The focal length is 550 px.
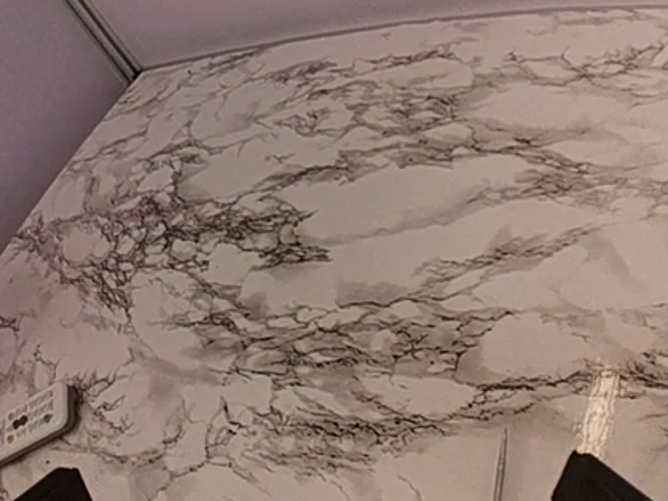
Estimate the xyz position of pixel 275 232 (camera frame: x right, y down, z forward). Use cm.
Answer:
(-5.1, -1.6, 47.0)

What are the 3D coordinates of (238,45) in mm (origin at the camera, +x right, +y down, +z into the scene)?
(-142, -305, 775)

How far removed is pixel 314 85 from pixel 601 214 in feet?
1.169

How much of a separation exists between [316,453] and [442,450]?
0.262 ft

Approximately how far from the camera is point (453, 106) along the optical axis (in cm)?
47.1

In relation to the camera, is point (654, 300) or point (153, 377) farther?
point (153, 377)

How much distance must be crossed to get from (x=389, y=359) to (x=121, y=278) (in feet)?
1.017

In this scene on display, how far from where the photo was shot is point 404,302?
37.1cm

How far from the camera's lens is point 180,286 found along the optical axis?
1.576ft

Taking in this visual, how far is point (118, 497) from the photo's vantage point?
1.199 ft

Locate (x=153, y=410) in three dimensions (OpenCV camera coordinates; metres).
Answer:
(-0.140, 0.127, 0.404)

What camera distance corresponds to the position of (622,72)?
16.01 inches

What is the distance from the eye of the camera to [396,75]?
1.762 ft

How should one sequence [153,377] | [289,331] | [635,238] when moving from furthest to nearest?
[153,377] → [289,331] → [635,238]

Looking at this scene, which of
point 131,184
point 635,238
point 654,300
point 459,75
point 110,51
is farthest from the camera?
point 110,51

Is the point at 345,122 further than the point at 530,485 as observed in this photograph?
Yes

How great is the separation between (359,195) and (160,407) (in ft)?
0.770

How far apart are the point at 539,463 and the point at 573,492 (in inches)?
7.93

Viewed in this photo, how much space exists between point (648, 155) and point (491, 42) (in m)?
0.219

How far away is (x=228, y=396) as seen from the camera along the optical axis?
385mm

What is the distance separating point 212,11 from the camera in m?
0.739

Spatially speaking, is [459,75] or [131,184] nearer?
[459,75]

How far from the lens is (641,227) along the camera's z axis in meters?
0.322
